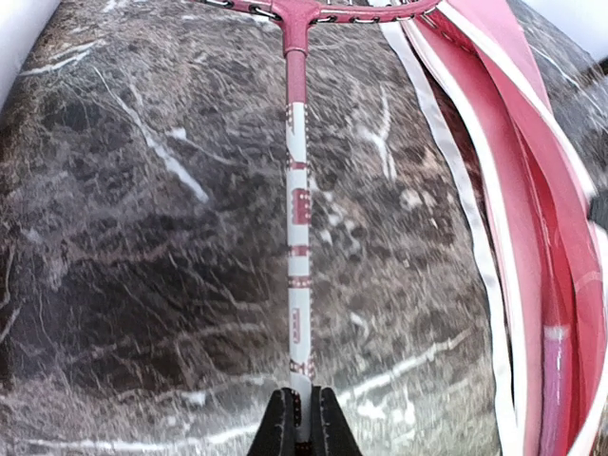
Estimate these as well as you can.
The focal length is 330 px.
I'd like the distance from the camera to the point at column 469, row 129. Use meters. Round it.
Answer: 0.22 m.
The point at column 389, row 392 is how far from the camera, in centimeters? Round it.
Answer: 17 cm.
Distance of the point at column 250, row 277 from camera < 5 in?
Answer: No.
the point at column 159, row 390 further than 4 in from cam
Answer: Yes.
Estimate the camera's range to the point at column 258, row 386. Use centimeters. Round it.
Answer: 15 cm.
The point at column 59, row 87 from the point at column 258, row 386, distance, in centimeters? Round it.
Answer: 21 cm.
